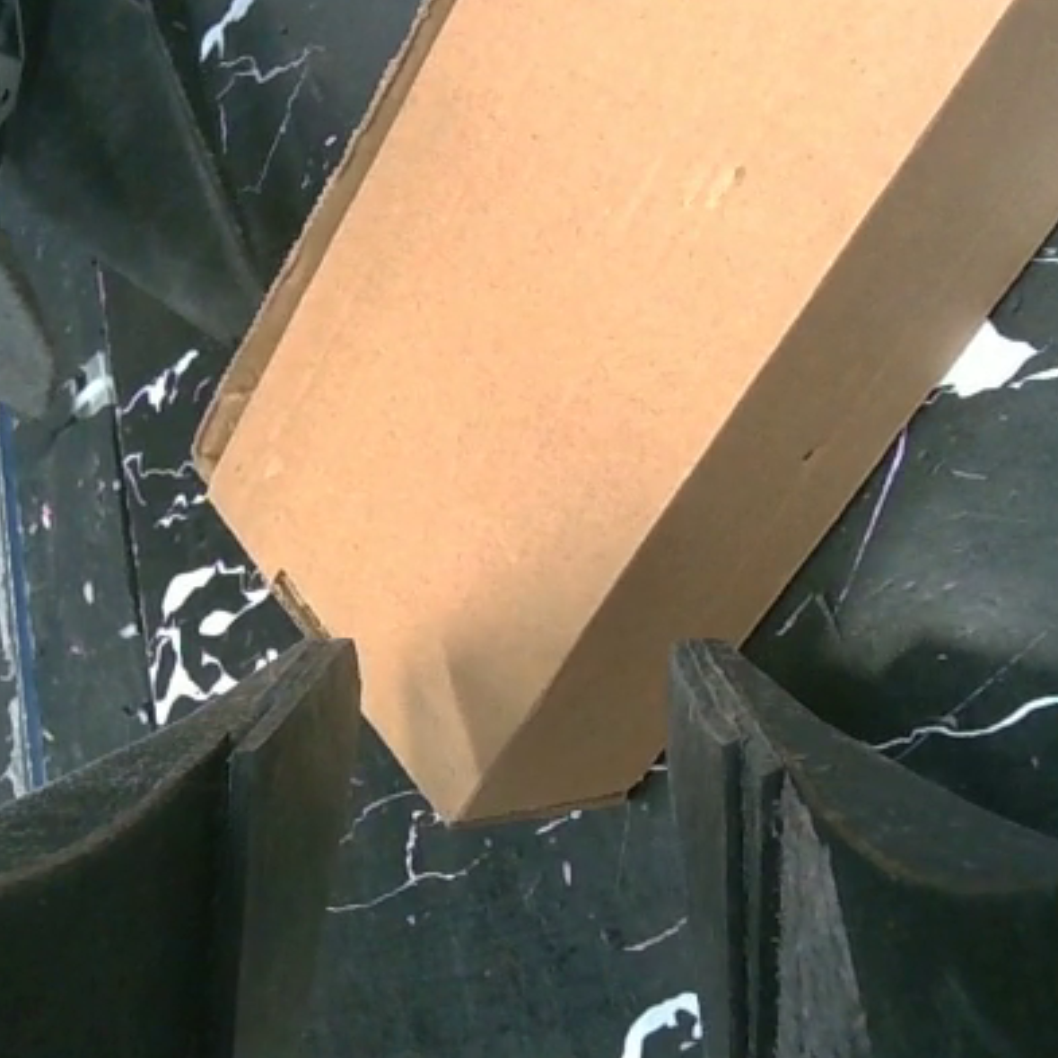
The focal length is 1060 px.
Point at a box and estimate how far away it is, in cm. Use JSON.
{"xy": [712, 154], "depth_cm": 14.6}
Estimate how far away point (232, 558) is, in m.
0.290
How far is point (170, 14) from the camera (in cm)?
22.8
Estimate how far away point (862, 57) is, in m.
0.133
